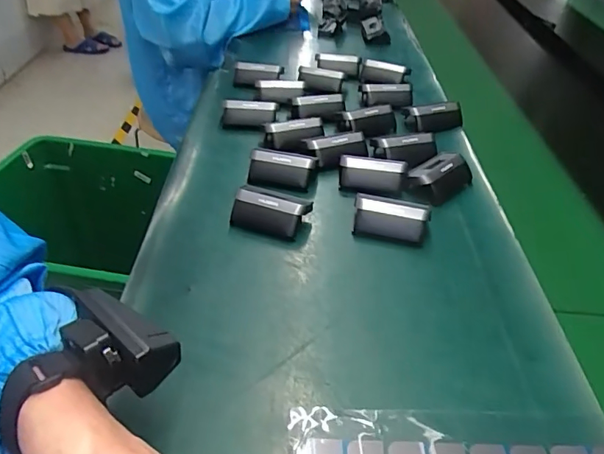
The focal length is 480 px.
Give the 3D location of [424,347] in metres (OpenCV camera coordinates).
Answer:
(0.095, 0.093, 0.374)

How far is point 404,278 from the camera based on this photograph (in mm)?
427

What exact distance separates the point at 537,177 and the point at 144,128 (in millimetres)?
942

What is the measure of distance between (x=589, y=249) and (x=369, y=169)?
307mm

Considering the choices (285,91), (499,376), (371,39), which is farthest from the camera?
(371,39)

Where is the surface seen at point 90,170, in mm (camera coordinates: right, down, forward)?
(-388, -103, 885)

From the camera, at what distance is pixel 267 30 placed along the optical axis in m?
0.904

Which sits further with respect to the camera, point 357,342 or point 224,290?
point 224,290

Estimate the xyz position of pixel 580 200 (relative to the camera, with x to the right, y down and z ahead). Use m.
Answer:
(0.361, -0.034, 0.623)

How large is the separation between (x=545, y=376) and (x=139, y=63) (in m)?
0.979

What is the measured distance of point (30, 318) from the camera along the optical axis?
27.9cm

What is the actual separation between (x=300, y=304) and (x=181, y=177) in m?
0.220

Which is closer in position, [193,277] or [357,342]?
[357,342]

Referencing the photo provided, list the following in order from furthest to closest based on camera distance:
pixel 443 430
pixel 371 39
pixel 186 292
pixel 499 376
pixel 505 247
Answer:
pixel 371 39 > pixel 505 247 > pixel 186 292 > pixel 499 376 > pixel 443 430

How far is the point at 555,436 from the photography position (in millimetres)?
320

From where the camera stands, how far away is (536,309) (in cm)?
40.0

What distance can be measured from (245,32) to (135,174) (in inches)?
13.22

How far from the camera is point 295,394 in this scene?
1.100 feet

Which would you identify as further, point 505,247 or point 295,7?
point 295,7

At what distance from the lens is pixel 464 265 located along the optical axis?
0.443m

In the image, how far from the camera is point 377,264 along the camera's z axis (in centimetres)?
44.1

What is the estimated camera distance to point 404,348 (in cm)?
37.2

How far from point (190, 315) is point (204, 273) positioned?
0.047 metres
